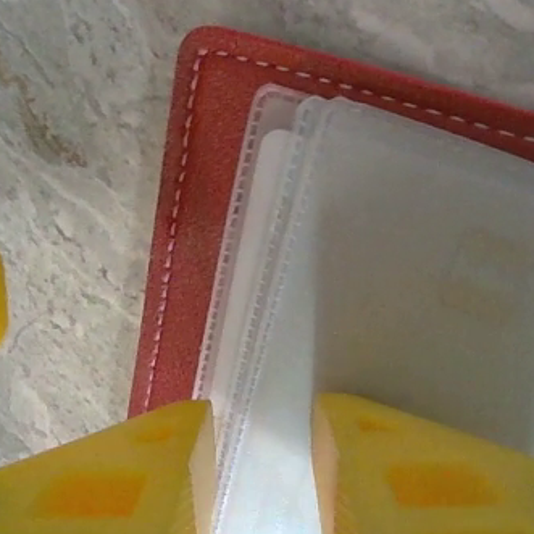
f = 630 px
distance camera to the card holder located at column 179, row 220 (cm) = 10.2
jaw alignment to the card holder located at column 179, row 220 (cm) = 1.4 left, then 2.3 up
